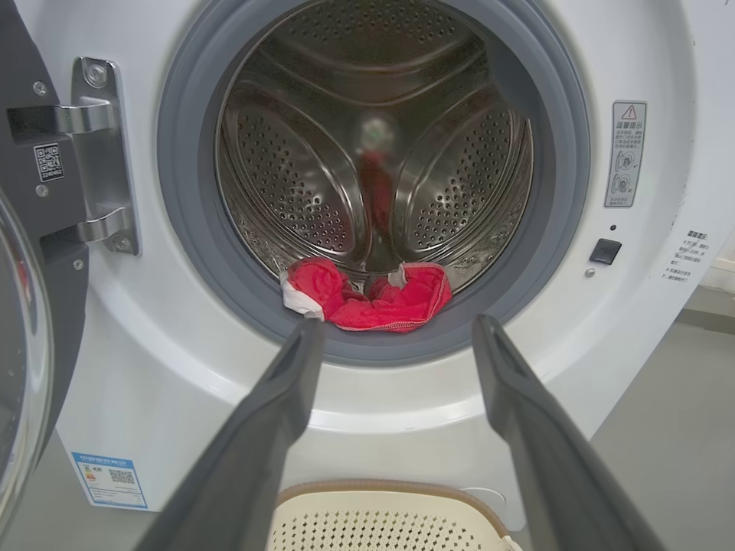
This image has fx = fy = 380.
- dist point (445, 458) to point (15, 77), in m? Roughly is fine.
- 0.48 m
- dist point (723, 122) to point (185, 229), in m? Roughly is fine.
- 0.42 m
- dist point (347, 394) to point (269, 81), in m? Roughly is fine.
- 0.49 m
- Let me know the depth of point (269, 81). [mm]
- 593 mm
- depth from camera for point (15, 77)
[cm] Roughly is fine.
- 20 cm
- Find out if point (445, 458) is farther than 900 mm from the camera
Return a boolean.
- false
